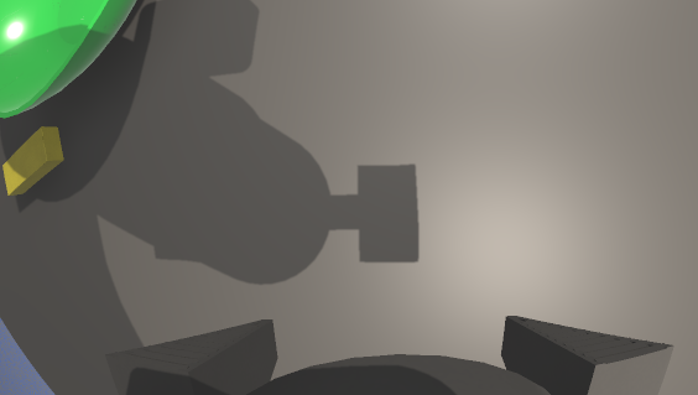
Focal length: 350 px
Question: Distance of the block at 32,160 from the lens?
Options: 353 mm | 168 mm | 80 mm | 744 mm
Answer: 168 mm

Question: Distance of the spot at 66,102 from the lens?
Options: 178 mm | 83 mm
Answer: 178 mm

Question: Distance of the bowl at 55,6 from the lens?
Options: 1126 mm | 317 mm | 597 mm | 168 mm
Answer: 168 mm

Question: Distance of the spot at 79,69 from the lens?
Options: 78 mm | 136 mm
Answer: 136 mm

